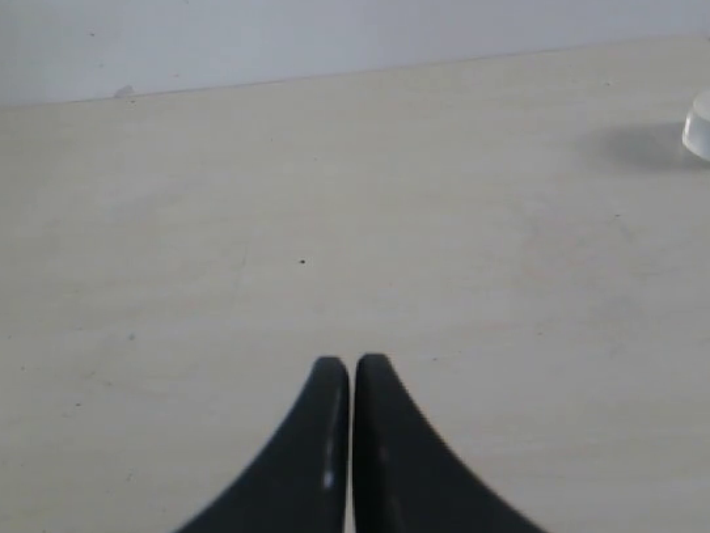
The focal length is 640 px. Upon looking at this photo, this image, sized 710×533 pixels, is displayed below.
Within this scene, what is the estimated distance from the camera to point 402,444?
0.09 meters

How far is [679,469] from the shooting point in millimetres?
293

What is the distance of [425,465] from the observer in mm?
82

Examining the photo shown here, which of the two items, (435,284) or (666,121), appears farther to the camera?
(666,121)

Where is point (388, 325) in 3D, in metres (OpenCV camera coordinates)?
(0.019, 0.034, 0.377)

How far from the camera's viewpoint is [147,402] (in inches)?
13.75

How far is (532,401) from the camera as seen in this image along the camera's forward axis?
32.7 centimetres

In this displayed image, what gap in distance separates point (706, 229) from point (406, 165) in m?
0.22

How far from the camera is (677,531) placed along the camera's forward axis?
0.27 metres

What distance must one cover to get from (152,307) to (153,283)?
0.94 inches

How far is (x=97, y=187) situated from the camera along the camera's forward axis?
1.744 feet

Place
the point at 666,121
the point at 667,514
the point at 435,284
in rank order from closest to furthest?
the point at 667,514
the point at 435,284
the point at 666,121

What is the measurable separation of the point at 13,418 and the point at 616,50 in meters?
0.62

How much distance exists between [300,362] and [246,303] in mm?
63

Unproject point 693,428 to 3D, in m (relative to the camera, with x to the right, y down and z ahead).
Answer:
(0.157, 0.075, 0.308)

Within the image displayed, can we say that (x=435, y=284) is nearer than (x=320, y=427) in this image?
No

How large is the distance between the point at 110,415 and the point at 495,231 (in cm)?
26.2

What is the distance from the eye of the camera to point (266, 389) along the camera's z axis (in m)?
0.35

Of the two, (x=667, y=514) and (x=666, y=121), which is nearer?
(x=667, y=514)

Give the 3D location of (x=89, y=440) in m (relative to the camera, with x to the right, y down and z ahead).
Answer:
(-0.134, 0.087, 0.334)

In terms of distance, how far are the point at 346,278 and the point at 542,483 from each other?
0.17 meters

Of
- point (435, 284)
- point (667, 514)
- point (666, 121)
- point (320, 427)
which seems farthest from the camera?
point (666, 121)

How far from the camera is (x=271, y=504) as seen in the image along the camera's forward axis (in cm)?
7.3
